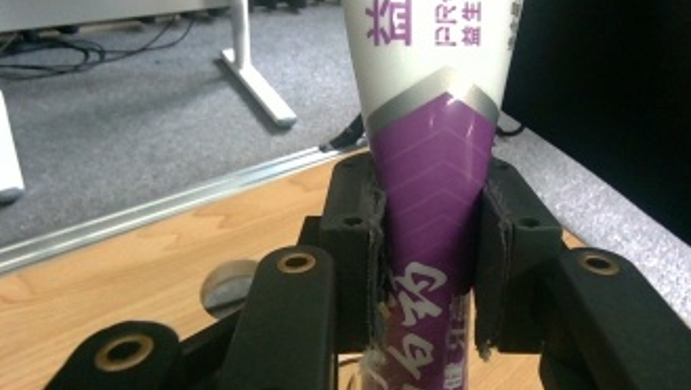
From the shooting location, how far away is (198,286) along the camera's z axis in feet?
1.008

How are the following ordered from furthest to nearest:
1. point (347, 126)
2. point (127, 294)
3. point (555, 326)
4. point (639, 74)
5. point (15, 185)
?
point (347, 126), point (15, 185), point (639, 74), point (127, 294), point (555, 326)

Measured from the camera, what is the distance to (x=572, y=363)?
6.8 centimetres

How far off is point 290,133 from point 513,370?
1.225 meters

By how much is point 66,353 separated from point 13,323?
40 mm

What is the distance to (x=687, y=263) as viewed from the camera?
114.8 cm

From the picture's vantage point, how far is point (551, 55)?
1225mm

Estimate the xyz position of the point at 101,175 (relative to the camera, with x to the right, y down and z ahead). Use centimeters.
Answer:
(-63.4, -5.3, 123.5)

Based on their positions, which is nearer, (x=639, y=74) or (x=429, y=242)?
(x=429, y=242)

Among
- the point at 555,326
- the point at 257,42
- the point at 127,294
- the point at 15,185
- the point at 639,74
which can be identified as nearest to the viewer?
the point at 555,326

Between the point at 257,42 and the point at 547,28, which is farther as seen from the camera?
the point at 257,42

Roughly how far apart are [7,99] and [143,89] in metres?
0.375

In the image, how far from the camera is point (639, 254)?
1164mm

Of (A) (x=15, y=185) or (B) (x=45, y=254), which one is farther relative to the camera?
(A) (x=15, y=185)

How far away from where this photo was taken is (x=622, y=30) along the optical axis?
1025 millimetres

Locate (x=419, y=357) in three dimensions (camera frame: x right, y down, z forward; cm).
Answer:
(1.5, 3.4, 9.5)

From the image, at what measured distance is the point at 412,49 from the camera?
0.080 m

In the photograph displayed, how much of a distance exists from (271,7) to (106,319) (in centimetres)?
205.8

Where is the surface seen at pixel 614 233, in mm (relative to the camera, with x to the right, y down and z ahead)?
(746, 109, 1214)

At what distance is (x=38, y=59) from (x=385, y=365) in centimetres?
190.3

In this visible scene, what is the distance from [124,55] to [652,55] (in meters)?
1.665

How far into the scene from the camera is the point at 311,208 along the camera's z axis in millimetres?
367

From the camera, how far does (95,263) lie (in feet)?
1.027
